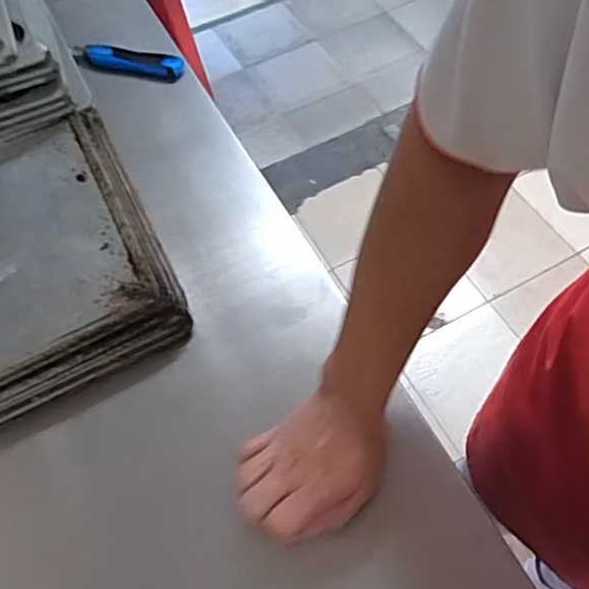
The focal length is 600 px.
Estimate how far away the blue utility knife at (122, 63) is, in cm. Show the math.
Edges: (73, 54), (185, 70)
True size across the view ≈ 15.5 cm
Size in pixels = √((185 - 73)² + (70 - 54)²) = 113 px
Depth = focal length · true size / size in pixels = 600 · 15.5 / 113 = 82.3 cm
